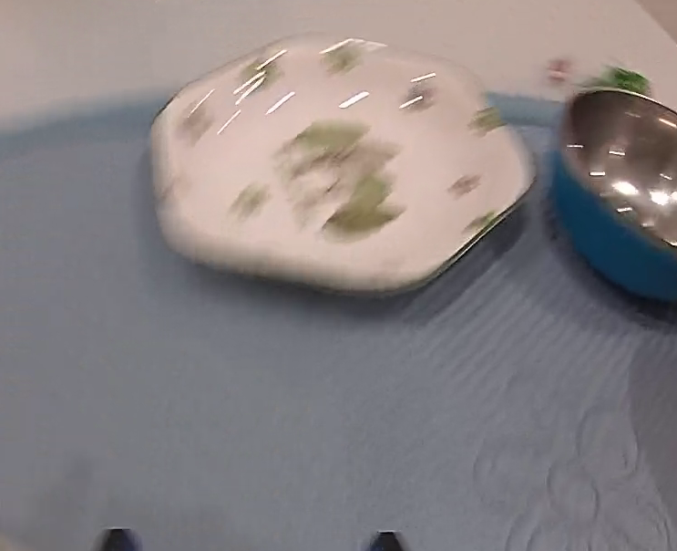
Question: Distance of the spot at column 570, row 394 from the lens?
Answer: Approx. 24.0 cm

Question: Does the spot at column 630, row 225 lie farther from the camera than the spot at column 117, row 150? (yes/no)
Answer: No

Question: Which is nearer to us in this shot, the spot at column 148, row 299 or the spot at column 470, row 62?
Answer: The spot at column 148, row 299

Question: What's the 3D distance the spot at column 630, row 225 to the spot at column 470, row 62?
Answer: Approx. 22.9 cm

Question: Please tell me whether the spot at column 304, row 469 or the spot at column 405, row 166 is farther from the camera.
Answer: The spot at column 405, row 166

Question: Could you work out the distance between the spot at column 570, row 394 and the spot at column 405, row 166?
Answer: Approx. 15.3 cm

